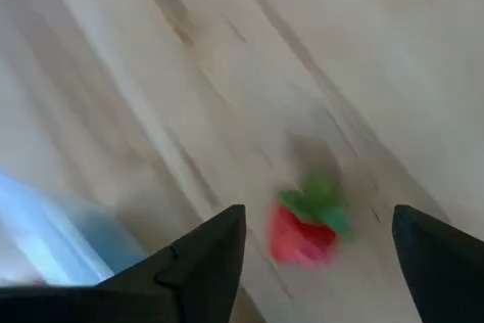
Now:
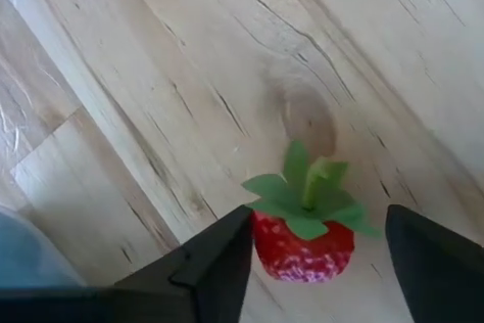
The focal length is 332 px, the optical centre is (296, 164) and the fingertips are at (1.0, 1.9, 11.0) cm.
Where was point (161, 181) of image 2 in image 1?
[208, 201]
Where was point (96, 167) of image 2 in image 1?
[163, 192]
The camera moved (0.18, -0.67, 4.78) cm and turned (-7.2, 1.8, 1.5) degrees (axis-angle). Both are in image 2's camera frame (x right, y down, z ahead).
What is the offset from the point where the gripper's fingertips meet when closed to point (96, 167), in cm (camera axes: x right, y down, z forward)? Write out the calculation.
In image 1: (163, 192)
Lens distortion: small
Without the rotation = (163, 192) rotated by (7.2, -1.8, -1.5) degrees = (151, 154)
Shift in x = 151 - 96 = 55 px
Pixels from centre = 151 - 296 = -145 px
Depth = (focal length · move right - pixels from centre · move ahead) / shift = (332 · 0.18 - (-145) · 4.78) / 55 = (59.76 - (-693.1)) / 55 = 752.86 / 55 = 13.7 cm
Right of the camera = (x - centre x) · depth / focal length = (96 - 296) · 13.7 / 332 = -8.3 cm
Down from the camera = (y - centre y) · depth / focal length = (167 - 164) · 13.7 / 332 = 0.1 cm
Offset = (right, down, depth) - fingertips = (-8.3, 0.1, 13.7) - (1.0, 1.9, 11.0) = (-9.3, -1.8, 2.7) cm
Between the fingers? no
